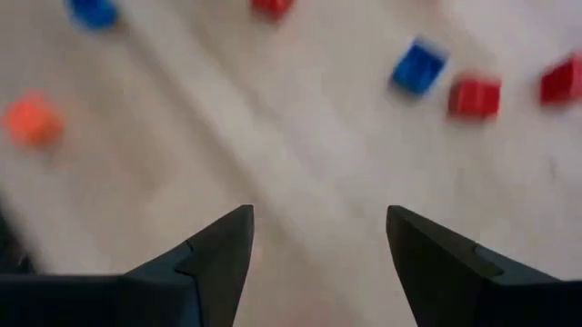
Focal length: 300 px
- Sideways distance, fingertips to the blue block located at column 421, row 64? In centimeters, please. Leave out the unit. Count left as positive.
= -9.2
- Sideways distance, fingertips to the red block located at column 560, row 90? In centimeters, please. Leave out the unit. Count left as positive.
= -20.1
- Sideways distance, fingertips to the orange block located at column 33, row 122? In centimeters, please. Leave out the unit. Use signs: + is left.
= +22.8
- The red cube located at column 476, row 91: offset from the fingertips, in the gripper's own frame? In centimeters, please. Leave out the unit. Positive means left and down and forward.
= [-13.4, -2.9, +14.2]
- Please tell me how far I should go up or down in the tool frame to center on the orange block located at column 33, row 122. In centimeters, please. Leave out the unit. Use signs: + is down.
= -0.3
